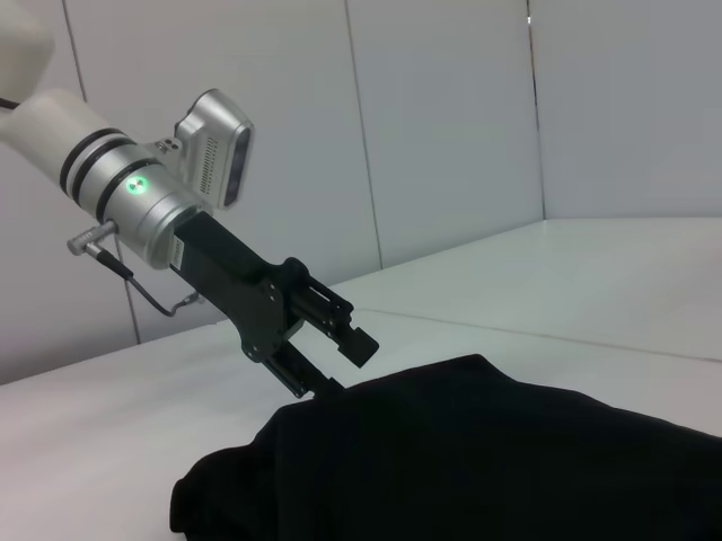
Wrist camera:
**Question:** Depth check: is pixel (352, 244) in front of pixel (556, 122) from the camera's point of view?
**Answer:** yes

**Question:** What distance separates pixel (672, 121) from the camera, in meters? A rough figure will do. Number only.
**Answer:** 1.09

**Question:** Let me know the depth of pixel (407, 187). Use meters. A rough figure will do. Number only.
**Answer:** 1.10

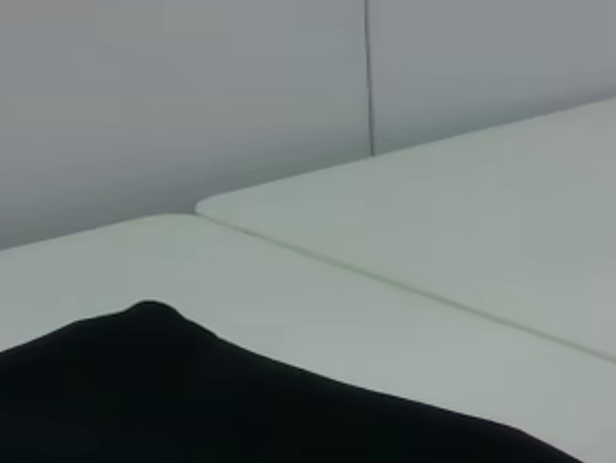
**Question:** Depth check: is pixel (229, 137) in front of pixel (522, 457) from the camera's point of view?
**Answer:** no

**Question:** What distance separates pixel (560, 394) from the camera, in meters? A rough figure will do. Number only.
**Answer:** 0.53

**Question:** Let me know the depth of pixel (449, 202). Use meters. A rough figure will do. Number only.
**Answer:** 0.83

